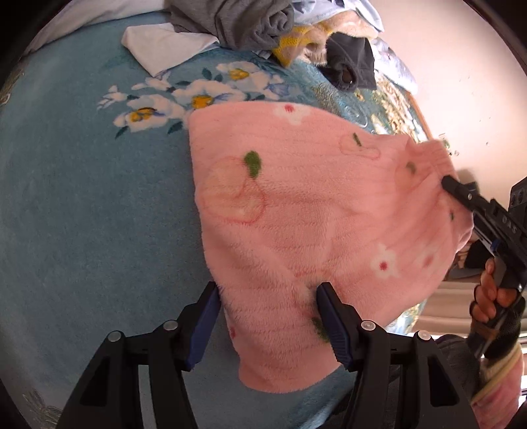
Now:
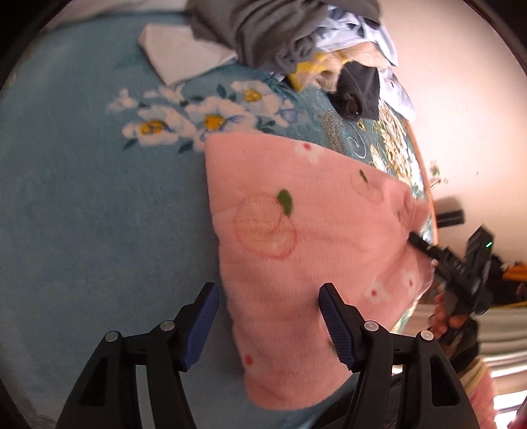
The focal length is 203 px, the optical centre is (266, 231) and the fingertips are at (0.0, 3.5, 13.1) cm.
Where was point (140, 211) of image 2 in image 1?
[134, 190]
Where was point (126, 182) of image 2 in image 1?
[120, 166]
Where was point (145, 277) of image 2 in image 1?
[141, 253]
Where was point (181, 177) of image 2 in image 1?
[174, 155]
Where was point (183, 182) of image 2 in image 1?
[174, 159]
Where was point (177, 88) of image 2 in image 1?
[163, 77]
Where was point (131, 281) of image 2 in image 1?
[127, 260]
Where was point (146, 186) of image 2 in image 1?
[138, 167]
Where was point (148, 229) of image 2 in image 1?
[142, 207]
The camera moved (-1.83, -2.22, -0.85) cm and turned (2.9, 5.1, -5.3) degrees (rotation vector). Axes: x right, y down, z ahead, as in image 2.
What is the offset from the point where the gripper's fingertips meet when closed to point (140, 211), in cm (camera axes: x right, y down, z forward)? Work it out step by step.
Same point in image 1: (134, 190)
Lens distortion: too large to triangulate
Depth by eye: about 14.6 cm
Right of the camera: about -10.6 cm
Down from the camera: about -1.7 cm
Offset = (right, down, depth) - fingertips = (-10.6, -1.7, 14.6) - (0.0, 3.5, 13.1) = (-10.6, -5.2, 1.5) cm
Would closing now pinch that exact spot? no
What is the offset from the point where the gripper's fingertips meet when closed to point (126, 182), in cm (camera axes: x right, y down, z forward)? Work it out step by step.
Same point in image 1: (120, 166)
Lens distortion: too large to triangulate
Depth by eye: about 14.0 cm
Right of the camera: about -12.0 cm
Down from the camera: about -4.2 cm
Offset = (right, down, depth) - fingertips = (-12.0, -4.2, 14.0) - (0.0, 3.5, 13.1) = (-12.0, -7.7, 0.9) cm
Would closing now pinch that exact spot? no
